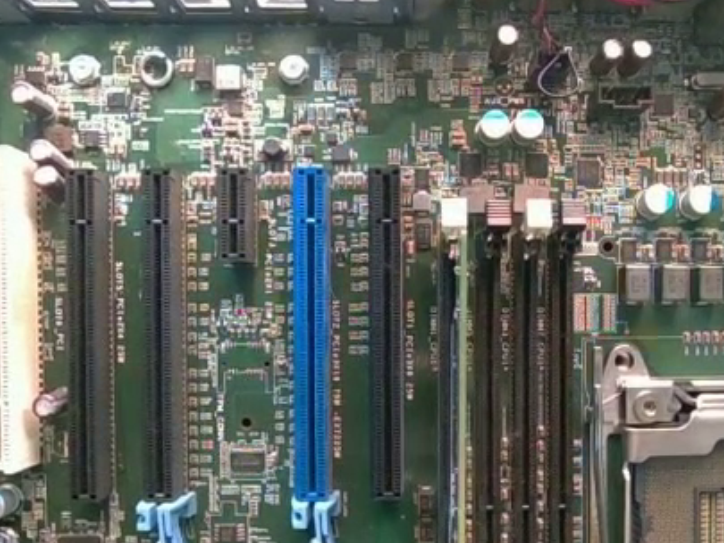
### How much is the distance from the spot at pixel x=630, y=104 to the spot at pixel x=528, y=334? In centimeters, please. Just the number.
7.0

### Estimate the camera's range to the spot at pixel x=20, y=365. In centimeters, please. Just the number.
19.7

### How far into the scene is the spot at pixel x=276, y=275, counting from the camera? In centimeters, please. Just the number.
20.4

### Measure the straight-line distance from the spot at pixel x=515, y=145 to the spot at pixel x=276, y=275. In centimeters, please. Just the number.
7.8

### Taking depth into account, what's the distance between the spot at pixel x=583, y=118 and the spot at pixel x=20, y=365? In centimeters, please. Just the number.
17.1

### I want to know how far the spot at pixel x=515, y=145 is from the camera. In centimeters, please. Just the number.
20.3

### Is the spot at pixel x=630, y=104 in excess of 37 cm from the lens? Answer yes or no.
No

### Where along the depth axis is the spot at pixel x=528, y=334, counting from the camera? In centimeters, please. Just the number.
19.7

